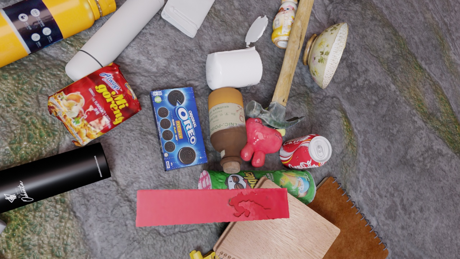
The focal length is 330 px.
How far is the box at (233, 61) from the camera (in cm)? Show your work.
Edges: (257, 17), (257, 83)
True size across the view ~ 13.1 cm
Size in the image = 83 - 17 = 66 px
Depth = focal length * true size / size in the image = 330 * 13.1 / 66 = 65.5 cm
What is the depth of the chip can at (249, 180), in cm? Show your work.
Edges: (200, 173), (315, 189)
True size across the view ~ 22.3 cm
Size in the image = sqrt((315 - 200)**2 + (189 - 173)**2) = 116 px
Depth = focal length * true size / size in the image = 330 * 22.3 / 116 = 63.4 cm
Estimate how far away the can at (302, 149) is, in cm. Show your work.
Edges: (279, 156), (331, 147)
True size across the view ~ 10.7 cm
Size in the image = sqrt((331 - 279)**2 + (156 - 147)**2) = 53 px
Depth = focal length * true size / size in the image = 330 * 10.7 / 53 = 66.6 cm
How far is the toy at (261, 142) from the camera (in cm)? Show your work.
Edges: (258, 117), (258, 167)
True size across the view ~ 10.1 cm
Size in the image = 167 - 117 = 50 px
Depth = focal length * true size / size in the image = 330 * 10.1 / 50 = 66.7 cm
